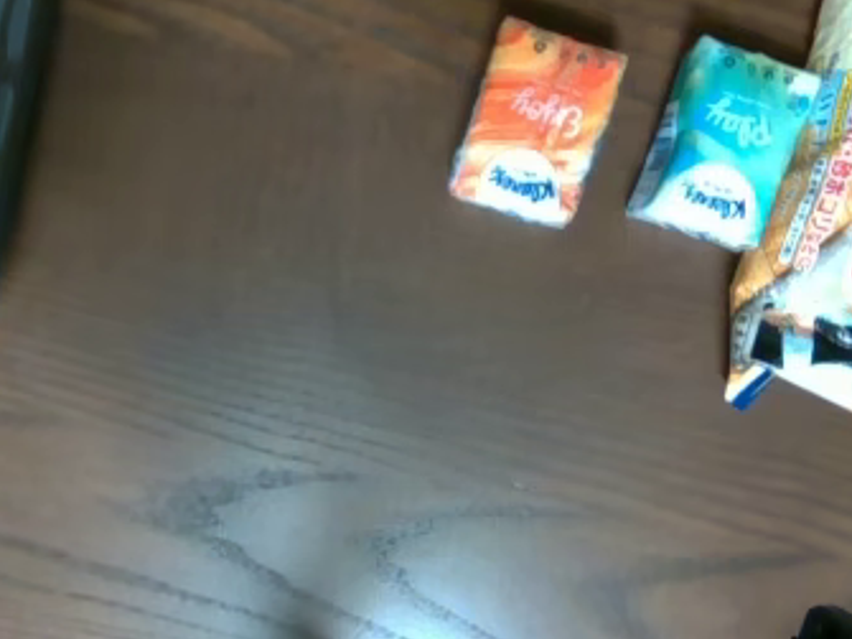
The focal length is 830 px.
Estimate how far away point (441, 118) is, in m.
0.364
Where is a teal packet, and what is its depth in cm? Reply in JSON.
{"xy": [743, 98], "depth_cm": 32.5}
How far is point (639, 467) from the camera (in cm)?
38.0
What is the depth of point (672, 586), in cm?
38.7
